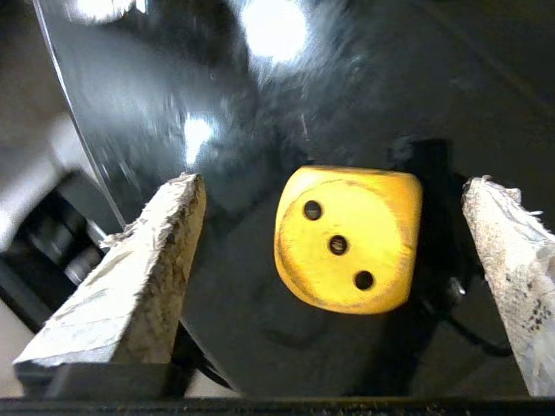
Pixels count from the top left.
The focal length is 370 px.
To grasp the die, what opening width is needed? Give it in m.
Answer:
0.047 m
